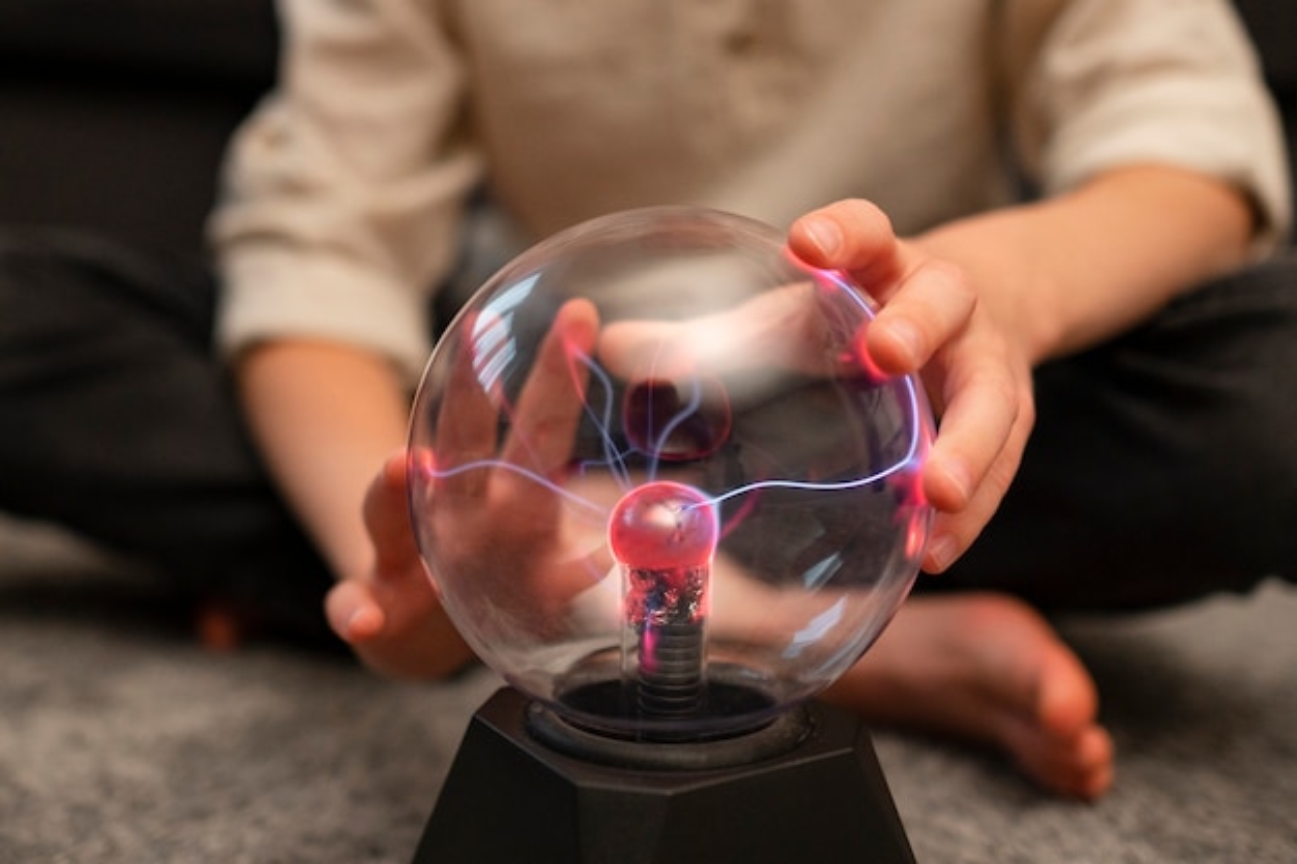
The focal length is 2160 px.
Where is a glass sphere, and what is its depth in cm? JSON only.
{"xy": [666, 477], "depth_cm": 58.4}
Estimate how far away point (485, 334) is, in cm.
60.4
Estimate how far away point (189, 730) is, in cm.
83.4
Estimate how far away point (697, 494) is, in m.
0.581
